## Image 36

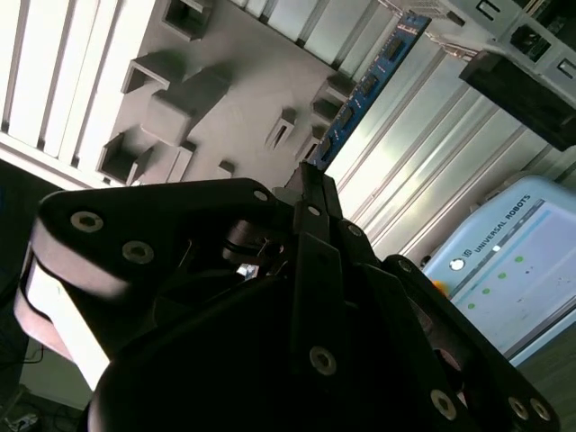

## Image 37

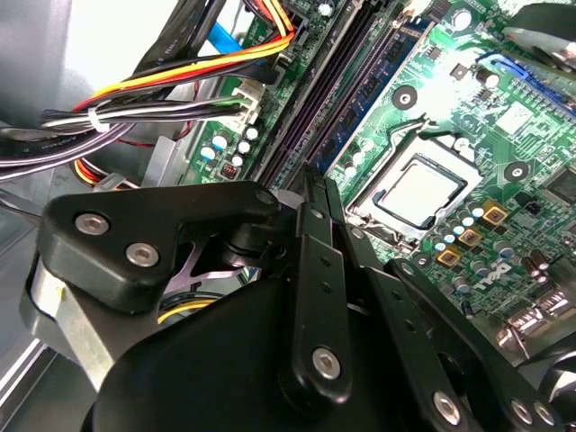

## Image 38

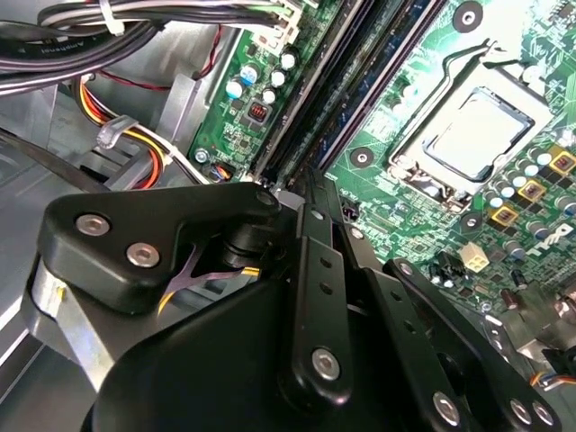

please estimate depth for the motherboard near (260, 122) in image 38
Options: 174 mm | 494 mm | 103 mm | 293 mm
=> 174 mm
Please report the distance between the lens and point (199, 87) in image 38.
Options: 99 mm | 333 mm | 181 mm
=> 181 mm
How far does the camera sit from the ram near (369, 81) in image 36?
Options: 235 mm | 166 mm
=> 166 mm
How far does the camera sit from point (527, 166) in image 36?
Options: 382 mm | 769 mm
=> 382 mm
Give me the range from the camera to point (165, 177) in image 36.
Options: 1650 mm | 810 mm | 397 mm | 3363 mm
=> 397 mm
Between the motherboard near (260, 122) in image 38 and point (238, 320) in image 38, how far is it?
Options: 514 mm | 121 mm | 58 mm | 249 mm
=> 121 mm
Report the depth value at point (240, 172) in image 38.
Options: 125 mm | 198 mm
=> 198 mm
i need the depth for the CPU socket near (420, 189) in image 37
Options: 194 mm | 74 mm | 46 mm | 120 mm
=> 194 mm
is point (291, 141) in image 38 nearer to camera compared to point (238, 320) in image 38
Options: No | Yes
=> No
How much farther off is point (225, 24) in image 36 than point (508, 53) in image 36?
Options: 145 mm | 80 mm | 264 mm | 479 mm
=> 145 mm
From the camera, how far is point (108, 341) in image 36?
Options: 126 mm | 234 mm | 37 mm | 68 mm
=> 68 mm
